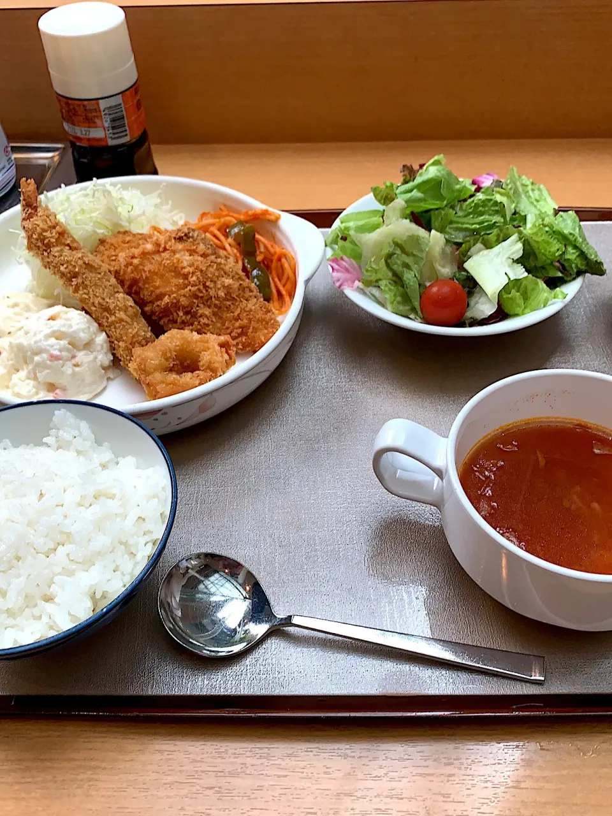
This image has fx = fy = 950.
Q: What's the z-distance of the metal spoon from the camera?
A: 0.409 metres
Q: From where this photo was taken, how far away is the shredded cabbage?
A: 0.567 metres
Q: How far is the metal spoon at pixel [249, 614] located from the cherry tomato at pixel [444, 303]?
A: 0.207 metres
Q: Camera distance of the point at [555, 350]?
A: 0.524 metres
